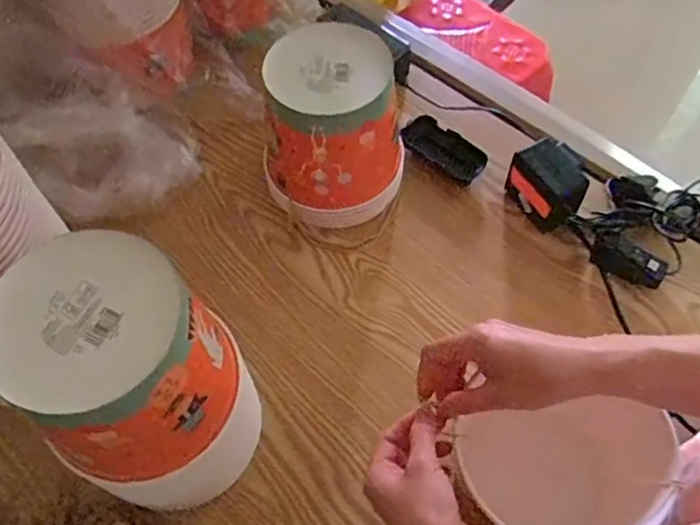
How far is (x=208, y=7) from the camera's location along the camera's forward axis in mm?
802

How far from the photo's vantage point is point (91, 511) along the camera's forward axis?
53.6cm

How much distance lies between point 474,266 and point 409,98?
24.8cm

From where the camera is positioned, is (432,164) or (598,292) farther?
(432,164)

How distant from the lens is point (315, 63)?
0.629m

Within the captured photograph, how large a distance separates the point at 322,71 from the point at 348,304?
0.798 feet

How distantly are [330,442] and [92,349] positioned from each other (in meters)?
0.278

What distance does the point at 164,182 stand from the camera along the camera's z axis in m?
0.704

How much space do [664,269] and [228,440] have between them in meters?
0.484

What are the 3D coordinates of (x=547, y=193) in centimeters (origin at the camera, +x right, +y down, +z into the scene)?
(21.3, -7.4, 66.7)

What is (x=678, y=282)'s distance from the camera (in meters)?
0.661

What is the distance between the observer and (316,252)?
69.9 cm

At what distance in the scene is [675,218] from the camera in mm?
685

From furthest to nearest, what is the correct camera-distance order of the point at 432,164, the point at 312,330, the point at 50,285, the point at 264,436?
1. the point at 432,164
2. the point at 312,330
3. the point at 264,436
4. the point at 50,285

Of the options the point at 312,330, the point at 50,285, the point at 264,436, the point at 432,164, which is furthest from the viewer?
the point at 432,164

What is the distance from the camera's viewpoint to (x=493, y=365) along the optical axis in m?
0.435

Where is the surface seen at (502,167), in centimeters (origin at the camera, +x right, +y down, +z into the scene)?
(18.4, -11.4, 74.6)

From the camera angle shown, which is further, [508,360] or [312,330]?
[312,330]

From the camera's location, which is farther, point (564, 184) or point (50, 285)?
point (564, 184)

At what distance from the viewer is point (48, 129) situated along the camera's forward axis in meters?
0.678

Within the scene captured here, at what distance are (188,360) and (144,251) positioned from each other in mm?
82

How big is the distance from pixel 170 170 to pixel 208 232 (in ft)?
0.279

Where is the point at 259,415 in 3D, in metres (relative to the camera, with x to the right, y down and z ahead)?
(-0.091, 0.153, 0.604)
